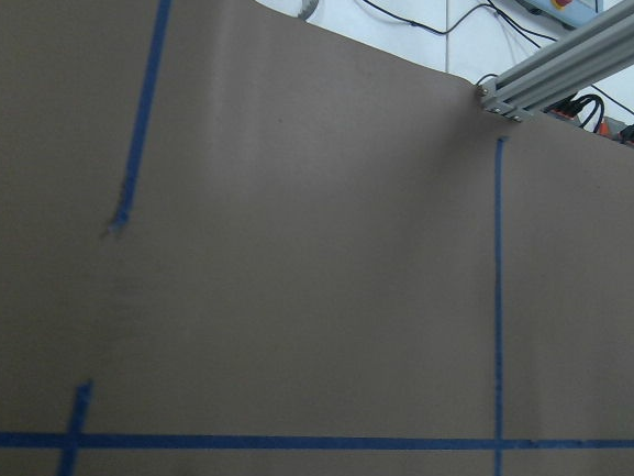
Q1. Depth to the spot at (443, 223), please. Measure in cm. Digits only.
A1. 54.6

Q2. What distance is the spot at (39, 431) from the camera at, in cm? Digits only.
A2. 34.7

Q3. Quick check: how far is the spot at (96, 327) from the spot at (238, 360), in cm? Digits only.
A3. 11.3

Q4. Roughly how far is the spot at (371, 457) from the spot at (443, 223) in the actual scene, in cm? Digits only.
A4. 24.5

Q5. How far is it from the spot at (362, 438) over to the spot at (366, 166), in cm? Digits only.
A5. 25.6

